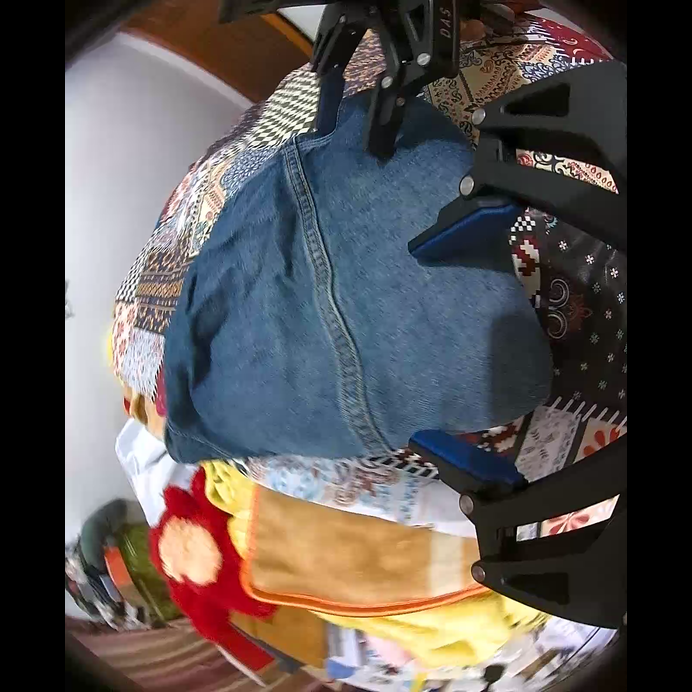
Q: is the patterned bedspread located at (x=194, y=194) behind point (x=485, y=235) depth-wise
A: Yes
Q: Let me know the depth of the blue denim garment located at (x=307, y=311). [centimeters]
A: 15.0 cm
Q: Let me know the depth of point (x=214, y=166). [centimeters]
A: 34.5 cm
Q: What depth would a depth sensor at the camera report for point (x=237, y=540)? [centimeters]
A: 22.9 cm
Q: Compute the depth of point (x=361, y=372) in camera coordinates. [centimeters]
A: 13.1 cm
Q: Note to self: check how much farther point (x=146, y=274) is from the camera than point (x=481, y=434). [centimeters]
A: 29.1 cm
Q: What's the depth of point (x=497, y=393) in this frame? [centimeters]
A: 10.9 cm
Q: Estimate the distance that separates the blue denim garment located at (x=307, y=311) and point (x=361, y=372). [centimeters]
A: 4.8 cm
